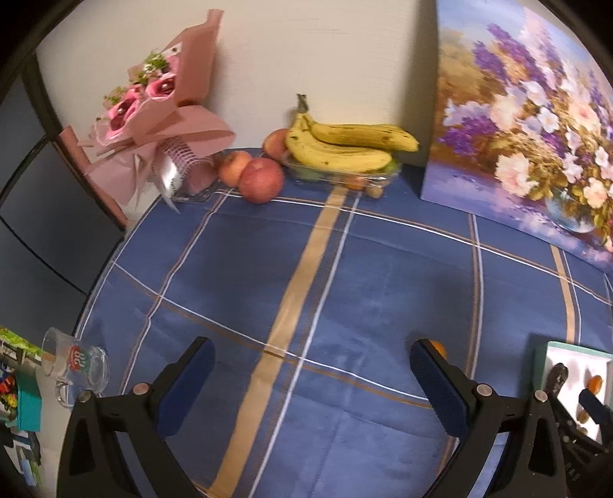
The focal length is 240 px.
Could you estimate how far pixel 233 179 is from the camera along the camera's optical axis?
372mm

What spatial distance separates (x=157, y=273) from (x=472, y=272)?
1.570 feet

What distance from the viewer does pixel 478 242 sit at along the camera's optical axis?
0.940 feet

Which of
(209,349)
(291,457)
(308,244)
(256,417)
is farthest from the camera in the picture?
(308,244)

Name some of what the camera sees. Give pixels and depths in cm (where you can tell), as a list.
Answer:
- pink bouquet (154, 126): 21.0 cm
- glass mug (72, 359)
- loose orange (438, 347)

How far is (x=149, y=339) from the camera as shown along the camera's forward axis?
273 mm

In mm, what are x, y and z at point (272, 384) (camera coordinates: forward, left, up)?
(232, 40, -126)

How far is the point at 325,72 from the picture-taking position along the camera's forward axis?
0.965 feet

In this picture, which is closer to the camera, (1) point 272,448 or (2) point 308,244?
(1) point 272,448

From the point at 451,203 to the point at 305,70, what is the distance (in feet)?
1.10

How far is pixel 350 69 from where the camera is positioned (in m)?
0.28

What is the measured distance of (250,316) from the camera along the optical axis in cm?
27.7

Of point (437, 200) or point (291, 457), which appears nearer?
point (291, 457)

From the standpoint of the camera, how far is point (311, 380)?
0.23 metres

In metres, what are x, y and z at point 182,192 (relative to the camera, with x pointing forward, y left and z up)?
(0.397, 0.250, 0.149)

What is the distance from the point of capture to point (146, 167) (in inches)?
10.17

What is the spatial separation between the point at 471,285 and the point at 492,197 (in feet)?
0.53

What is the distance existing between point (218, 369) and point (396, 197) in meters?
0.36
